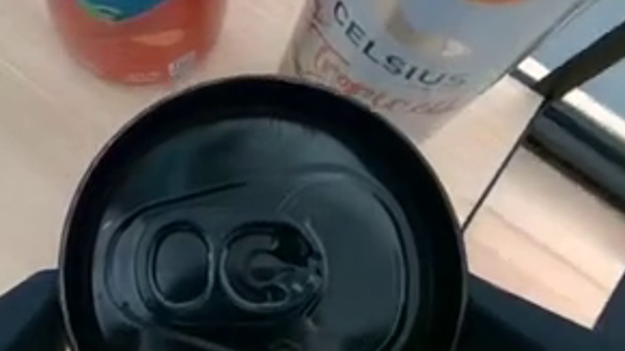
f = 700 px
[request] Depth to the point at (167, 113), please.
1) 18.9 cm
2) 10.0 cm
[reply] 2) 10.0 cm
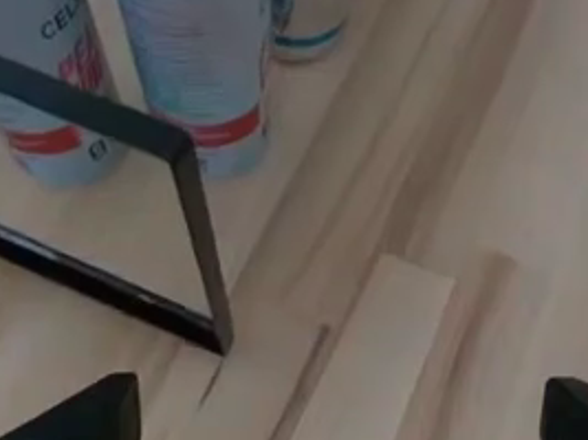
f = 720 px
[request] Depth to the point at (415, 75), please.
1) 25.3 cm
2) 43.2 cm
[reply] 2) 43.2 cm
